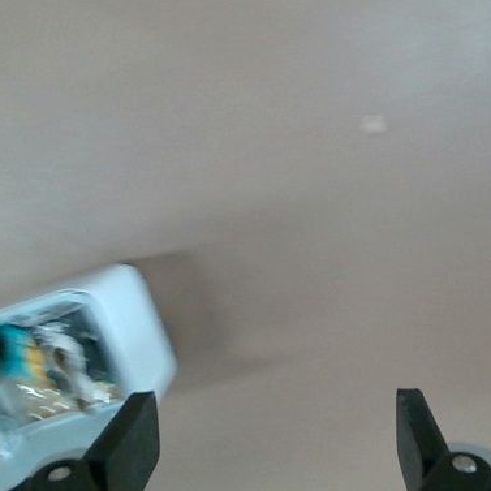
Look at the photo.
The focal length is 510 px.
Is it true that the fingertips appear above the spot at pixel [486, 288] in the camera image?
No.
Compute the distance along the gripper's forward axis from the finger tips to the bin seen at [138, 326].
It's 0.339 meters.
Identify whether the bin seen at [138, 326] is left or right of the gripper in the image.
Left, that's it.
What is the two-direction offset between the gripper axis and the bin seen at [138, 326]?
You'd move 0.160 meters left and 0.084 meters down.
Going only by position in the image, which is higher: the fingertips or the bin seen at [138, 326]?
The bin seen at [138, 326] is higher in the image.
